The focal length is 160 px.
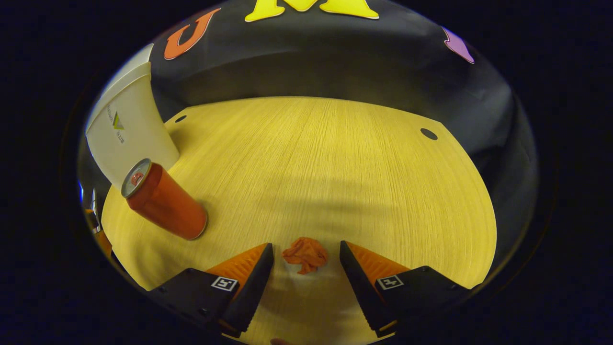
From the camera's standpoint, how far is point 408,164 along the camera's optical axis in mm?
229

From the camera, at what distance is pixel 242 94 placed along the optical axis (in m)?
0.44

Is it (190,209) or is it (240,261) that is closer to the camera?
(240,261)

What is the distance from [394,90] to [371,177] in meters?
0.35

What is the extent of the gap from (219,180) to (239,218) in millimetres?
84

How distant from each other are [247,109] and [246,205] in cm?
34.7

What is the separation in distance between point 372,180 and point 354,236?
0.318 ft

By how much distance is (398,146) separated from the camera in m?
0.26

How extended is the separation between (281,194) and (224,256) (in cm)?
11.7

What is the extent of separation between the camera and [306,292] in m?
0.11

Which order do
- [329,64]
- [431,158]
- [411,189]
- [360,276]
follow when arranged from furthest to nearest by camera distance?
[329,64] → [431,158] → [411,189] → [360,276]

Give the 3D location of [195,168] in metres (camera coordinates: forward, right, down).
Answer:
(0.231, -0.209, -0.019)

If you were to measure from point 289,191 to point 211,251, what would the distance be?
0.449 ft

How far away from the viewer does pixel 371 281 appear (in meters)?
0.07

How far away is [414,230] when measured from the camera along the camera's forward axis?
0.498ft

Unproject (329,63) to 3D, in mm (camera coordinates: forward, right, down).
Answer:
(304, 60, -347)

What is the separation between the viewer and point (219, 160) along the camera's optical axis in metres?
0.24

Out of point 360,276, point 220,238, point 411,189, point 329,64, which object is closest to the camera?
point 360,276

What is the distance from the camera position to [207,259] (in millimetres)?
130

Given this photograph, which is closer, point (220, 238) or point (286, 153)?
point (220, 238)

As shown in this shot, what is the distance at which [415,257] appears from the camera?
0.418 feet

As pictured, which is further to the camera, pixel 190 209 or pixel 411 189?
pixel 411 189

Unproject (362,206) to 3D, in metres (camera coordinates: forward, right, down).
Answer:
(0.181, 0.069, 0.042)
